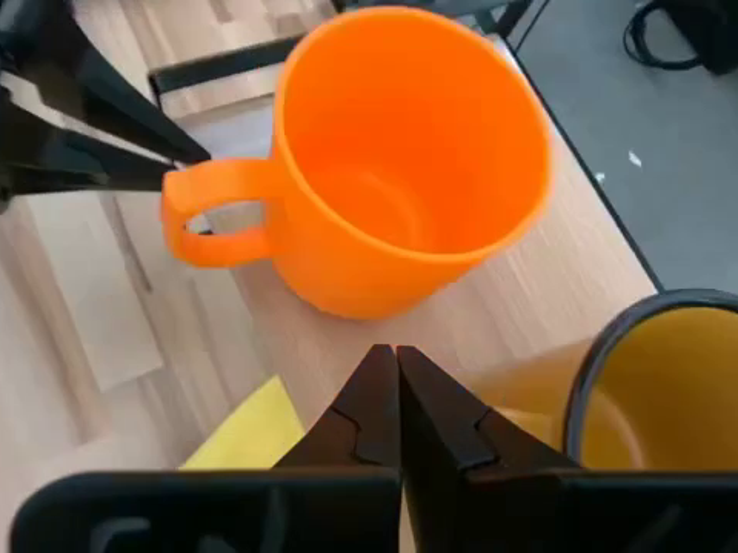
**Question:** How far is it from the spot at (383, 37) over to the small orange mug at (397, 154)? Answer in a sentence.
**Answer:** I get 5.2cm.

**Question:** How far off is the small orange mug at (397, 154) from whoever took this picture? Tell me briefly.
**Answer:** 20.8cm from the camera.

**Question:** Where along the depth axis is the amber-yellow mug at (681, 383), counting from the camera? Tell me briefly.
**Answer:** Depth: 18.2cm.

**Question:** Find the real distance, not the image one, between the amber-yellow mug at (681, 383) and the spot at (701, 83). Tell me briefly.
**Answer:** About 213.8cm.

